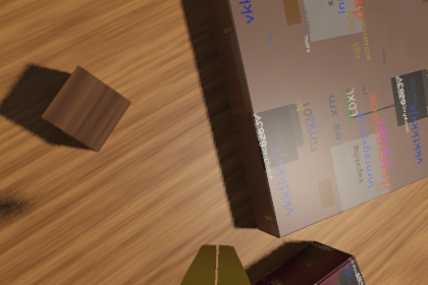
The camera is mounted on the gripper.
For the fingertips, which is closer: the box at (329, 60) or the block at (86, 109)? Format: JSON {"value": "block"}
